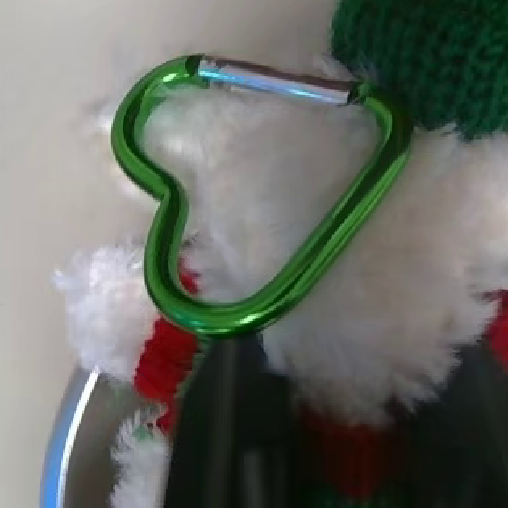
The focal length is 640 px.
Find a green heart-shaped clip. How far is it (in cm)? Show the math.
Location: (215, 320)
Edges: (147, 284), (310, 77)
Size in the image = sqrt((310 - 147)^2 + (284 - 77)^2) = 263 px
Actual size: about 3.4 cm
Depth = focal length * actual size / size in the image = 640 * 3.4 / 263 = 8.3 cm
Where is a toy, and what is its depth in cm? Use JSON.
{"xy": [500, 179], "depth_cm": 8.0}
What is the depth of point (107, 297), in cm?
9.8
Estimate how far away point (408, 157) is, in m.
0.079
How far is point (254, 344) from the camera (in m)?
0.076
